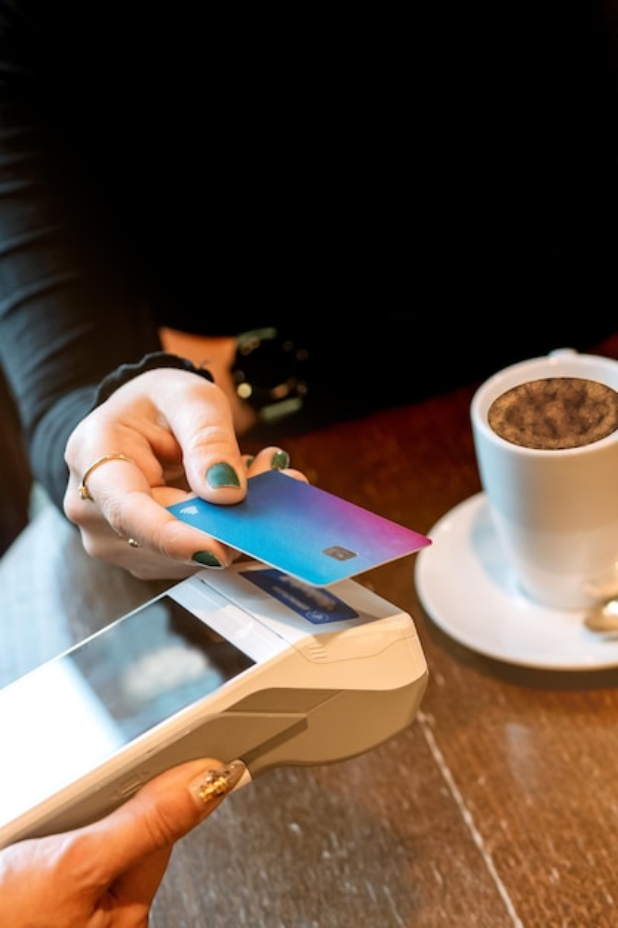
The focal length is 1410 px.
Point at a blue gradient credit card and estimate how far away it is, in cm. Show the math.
Pixel: (301, 529)
Edge pixels: (171, 506), (423, 547)
Apparent size = sqrt((423 - 171)^2 + (547 - 506)^2) = 255 px
Physical size ≈ 8.5 cm
Distance from the camera = focal length * physical size / apparent size = 1410 * 8.5 / 255 = 47.0 cm
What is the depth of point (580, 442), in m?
0.55
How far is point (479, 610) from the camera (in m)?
0.61
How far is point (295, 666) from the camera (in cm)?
47.1
